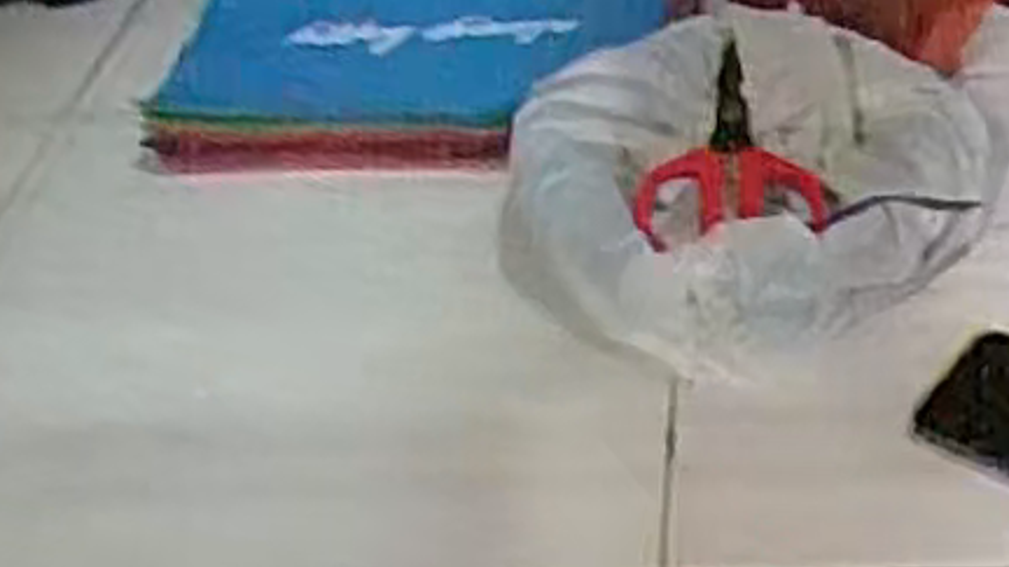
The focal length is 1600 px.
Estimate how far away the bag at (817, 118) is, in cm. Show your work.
Opposite edges: (503, 191), (998, 191)
True span ~ 25.3 cm
Span in the image = 998 - 503 = 495 px
Distance = focal length * true span / span in the image = 1600 * 25.3 / 495 = 81.8 cm
